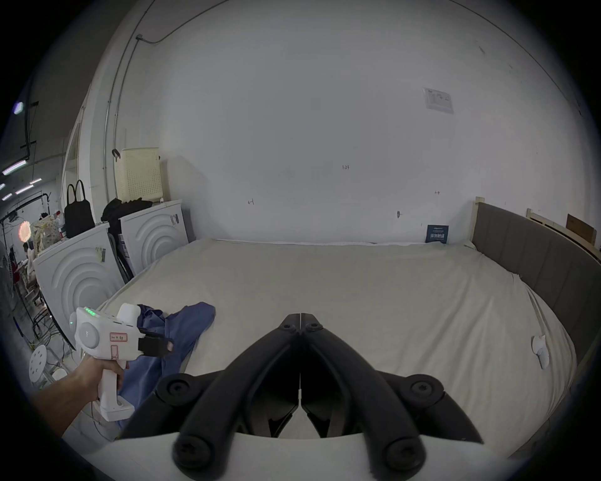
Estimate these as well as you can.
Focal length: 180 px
If you measured from the camera, how much farther would the spot at 279,92 be than the spot at 354,271? I need it in millimetres. Answer in JSON. -> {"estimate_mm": 167}
Does the spot at 379,220 lie beyond 600mm of the camera? Answer in JSON. -> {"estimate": true}
Judging from the image, how far is the spot at 279,92 from the spot at 401,207? I need it in millimetres. Answer in JSON. -> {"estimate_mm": 1089}
I want to know how far the spot at 295,179 is from the camera. I need it in millimetres. Answer in JSON. -> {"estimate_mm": 1088}
What's the range from the camera to the spot at 310,206? I need it in millimetres. Answer in JSON. -> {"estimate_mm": 1122}
What is the true 3D distance from the spot at 310,206 to the spot at 327,188? I need it in millimetres. Answer in JSON. -> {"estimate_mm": 154}
